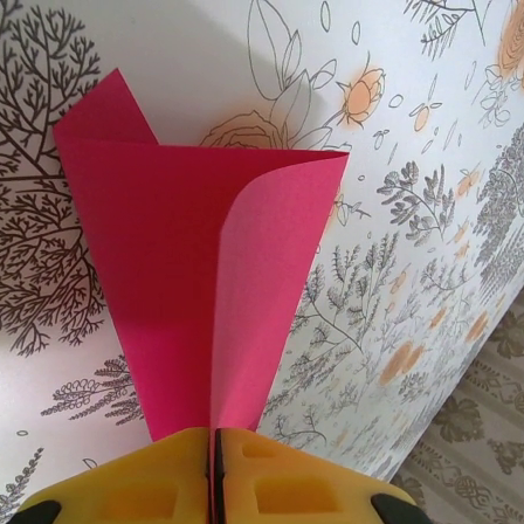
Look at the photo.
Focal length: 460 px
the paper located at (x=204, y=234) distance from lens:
8cm
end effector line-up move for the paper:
left: 0cm, then up: 4cm
